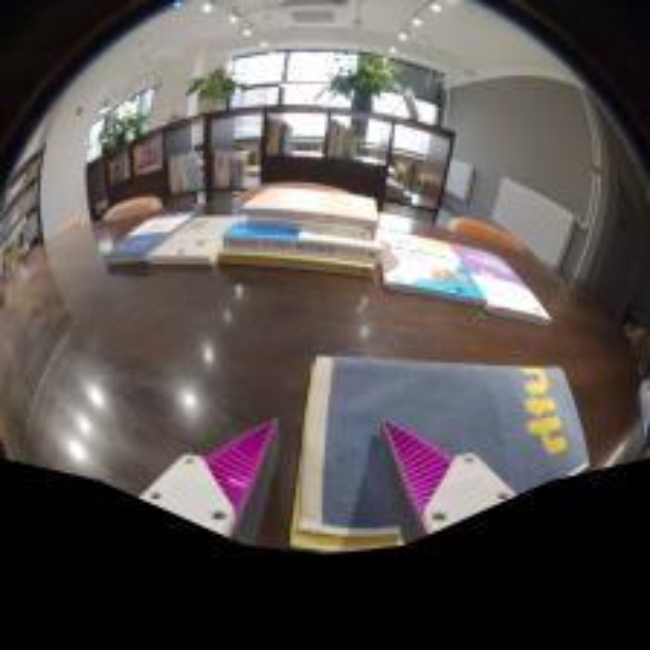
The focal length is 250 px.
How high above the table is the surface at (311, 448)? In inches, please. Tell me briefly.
It's 0.7 inches up.
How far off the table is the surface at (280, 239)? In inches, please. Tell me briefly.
Its height is 1.7 inches.
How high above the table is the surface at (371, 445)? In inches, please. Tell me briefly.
Its height is 0.7 inches.
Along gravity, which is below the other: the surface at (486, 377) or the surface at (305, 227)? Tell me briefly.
It's the surface at (486, 377).
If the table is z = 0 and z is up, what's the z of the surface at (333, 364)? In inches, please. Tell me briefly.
It's 0.7 inches up.
